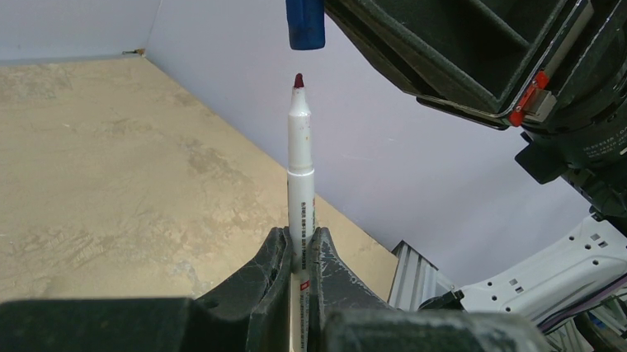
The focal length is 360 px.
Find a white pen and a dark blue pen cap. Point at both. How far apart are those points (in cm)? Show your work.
White pen: pixel (301, 184), depth ~ 12.3 cm
Dark blue pen cap: pixel (311, 40), depth ~ 10.5 cm
Offset in the image plane ~ 4.3 cm
Depth offset = 12.3 - 10.5 = 1.8 cm
Distance = sqrt(offset in the image plane**2 + depth offset**2) = sqrt(4.3**2 + 1.8**2) = 4.7 cm
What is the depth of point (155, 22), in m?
0.78
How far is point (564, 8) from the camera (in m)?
0.12
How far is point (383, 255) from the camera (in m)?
0.71
